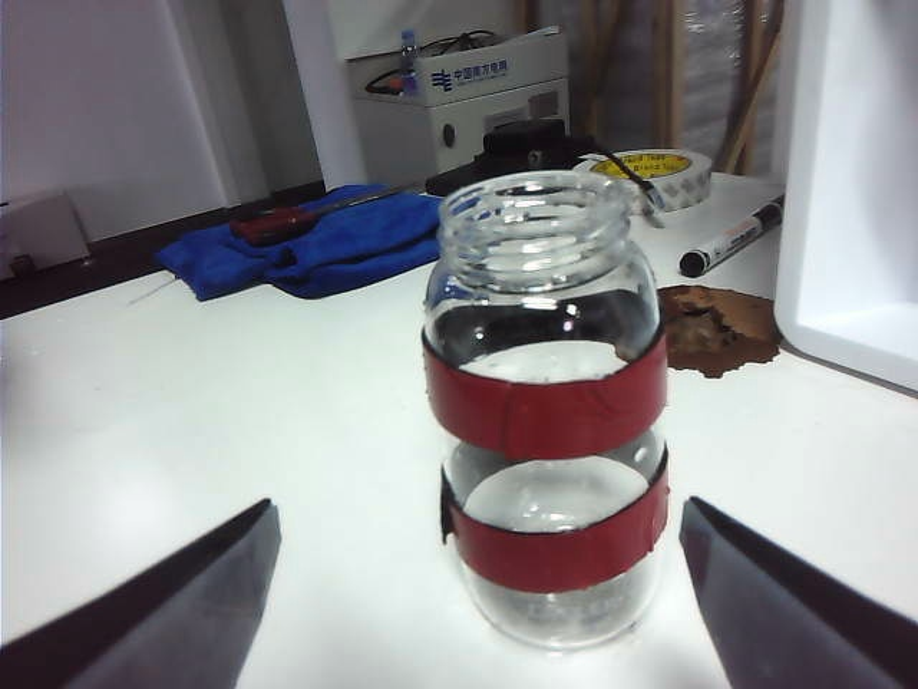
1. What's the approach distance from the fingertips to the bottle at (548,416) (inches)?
2.1 inches
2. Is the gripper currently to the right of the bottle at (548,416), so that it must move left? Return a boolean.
false
